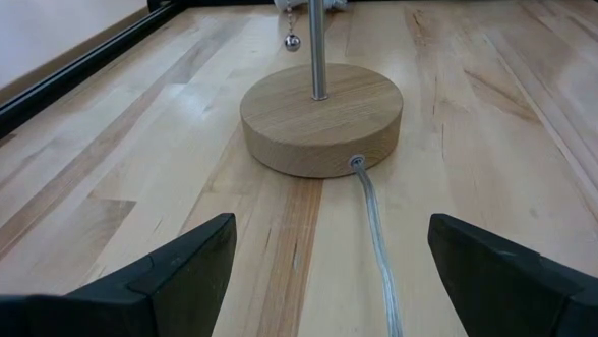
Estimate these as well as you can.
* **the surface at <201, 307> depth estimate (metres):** 0.081
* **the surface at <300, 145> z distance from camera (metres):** 0.239
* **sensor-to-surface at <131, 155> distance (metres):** 0.302
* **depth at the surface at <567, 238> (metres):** 0.201
